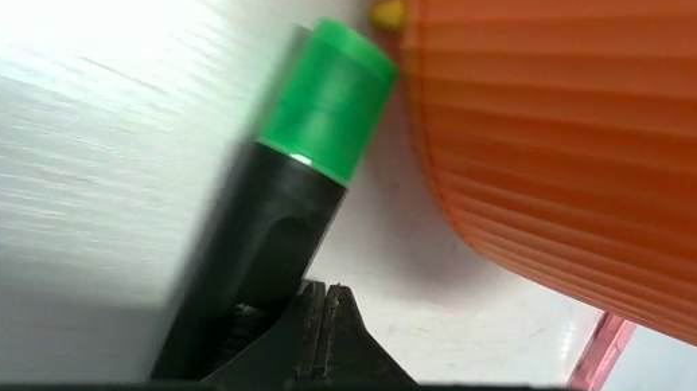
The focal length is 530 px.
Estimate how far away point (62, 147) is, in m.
0.10
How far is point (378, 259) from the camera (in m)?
0.17
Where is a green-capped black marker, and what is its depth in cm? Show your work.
Pixel: (326, 104)
Opposite edges: (229, 192), (322, 237)
Size in pixels = √((322 - 229)² + (237 - 192)²) = 103 px
Physical size ≈ 2.5 cm
Distance = focal length · physical size / size in pixels = 530 · 2.5 / 103 = 12.9 cm
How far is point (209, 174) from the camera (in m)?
0.12
